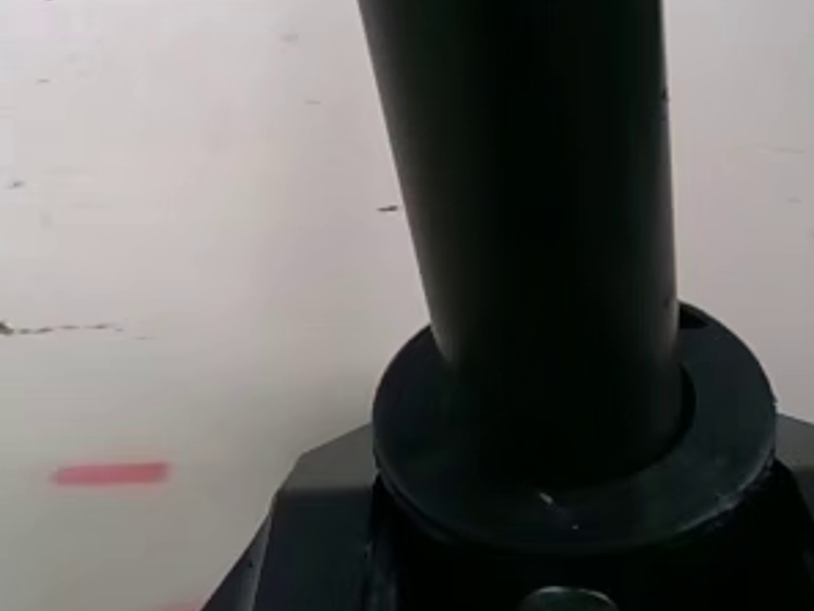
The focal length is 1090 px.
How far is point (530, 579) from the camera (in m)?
0.069
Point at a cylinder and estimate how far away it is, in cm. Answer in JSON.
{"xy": [541, 269], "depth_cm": 6.3}
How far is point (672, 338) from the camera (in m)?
0.071
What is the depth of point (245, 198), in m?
0.141
